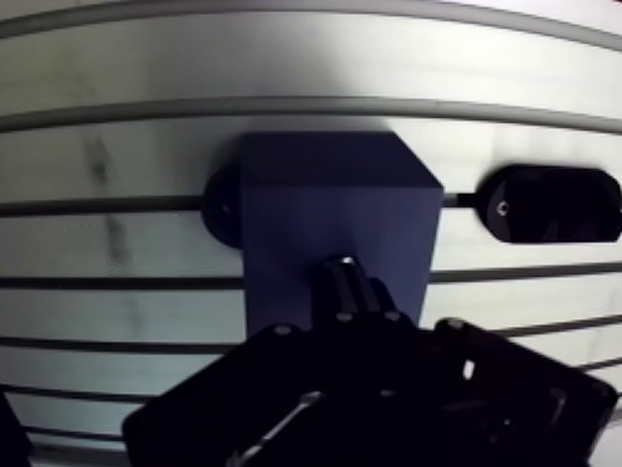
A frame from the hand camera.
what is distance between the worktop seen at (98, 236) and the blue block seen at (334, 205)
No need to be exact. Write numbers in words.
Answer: One hundred forty-four millimetres
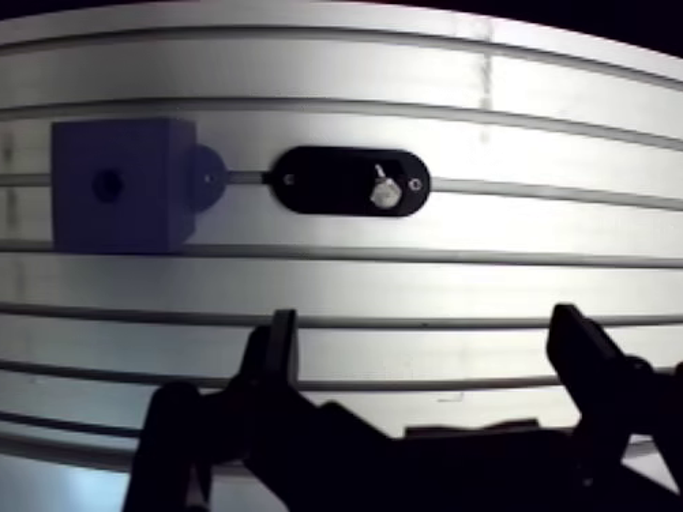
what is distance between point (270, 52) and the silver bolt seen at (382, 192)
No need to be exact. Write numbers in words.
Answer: One hundred twenty-five millimetres
